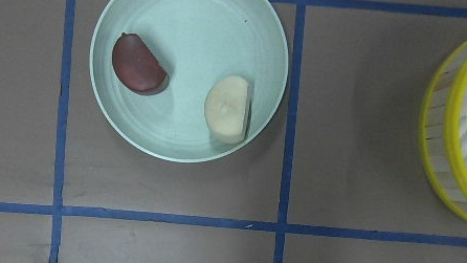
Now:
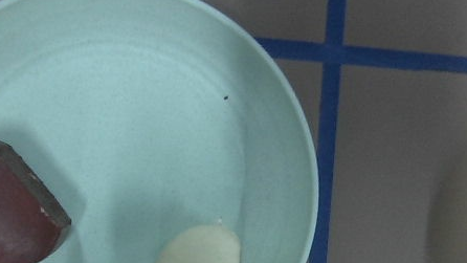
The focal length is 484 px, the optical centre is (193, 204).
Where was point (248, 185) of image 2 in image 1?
[256, 65]
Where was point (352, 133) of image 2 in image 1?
[311, 40]
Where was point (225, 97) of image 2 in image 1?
[245, 21]
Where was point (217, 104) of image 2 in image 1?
[241, 24]
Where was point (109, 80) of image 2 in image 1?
[189, 12]
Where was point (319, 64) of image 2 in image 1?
[294, 5]
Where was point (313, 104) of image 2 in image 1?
[291, 25]
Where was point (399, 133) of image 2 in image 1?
[337, 41]
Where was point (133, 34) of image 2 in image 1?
out of view
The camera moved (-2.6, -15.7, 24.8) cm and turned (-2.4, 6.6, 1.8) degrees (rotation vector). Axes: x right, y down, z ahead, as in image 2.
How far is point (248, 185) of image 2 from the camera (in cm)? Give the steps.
Same point in image 1: (256, 65)
Lens distortion: small
Without the rotation = (256, 65) rotated by (2.4, -6.6, -1.8) degrees = (196, 43)
Shift in y = 43 − 185 = -142 px
Pixels from centre = 43 − 204 = -161 px
Depth = (focal length × move down − pixels from centre × move ahead) ÷ shift = (484 × (-15.7) − (-161) × 24.8) ÷ (-142) = (-7598.8 − (-3992.8)) ÷ (-142) = -3606 ÷ (-142) = 25.4 cm
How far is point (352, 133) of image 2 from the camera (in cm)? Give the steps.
Same point in image 1: (311, 40)
Lens distortion: small
Without the rotation = (311, 40) rotated by (2.4, -6.6, -1.8) degrees = (249, 18)
Shift in y = 18 − 133 = -115 px
Pixels from centre = 18 − 204 = -186 px
Depth = (focal length × move down − pixels from centre × move ahead) ÷ shift = (484 × (-15.7) − (-186) × 24.8) ÷ (-115) = (-7598.8 − (-4612.8)) ÷ (-115) = -2986 ÷ (-115) = 26.0 cm
